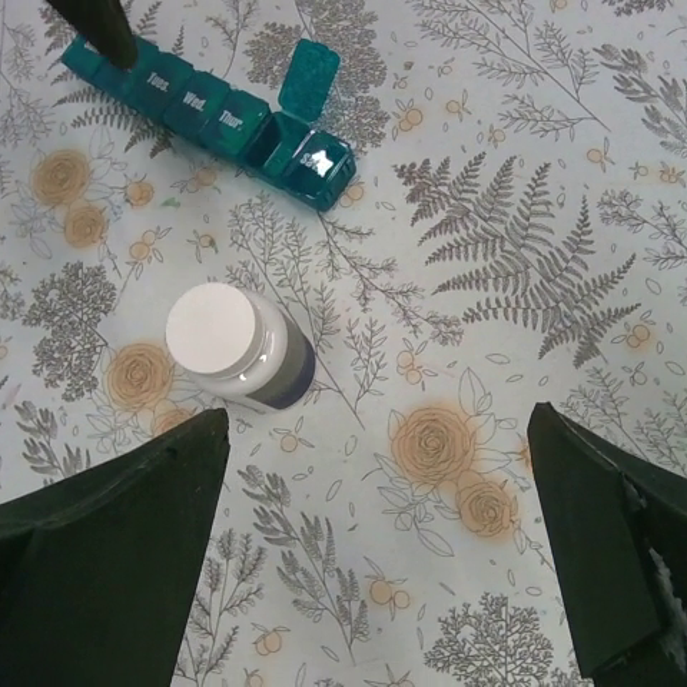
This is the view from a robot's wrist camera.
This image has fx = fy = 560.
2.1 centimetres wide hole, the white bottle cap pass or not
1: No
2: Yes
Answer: 1: No
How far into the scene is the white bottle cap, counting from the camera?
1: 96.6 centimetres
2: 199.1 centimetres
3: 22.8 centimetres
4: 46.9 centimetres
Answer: 3: 22.8 centimetres
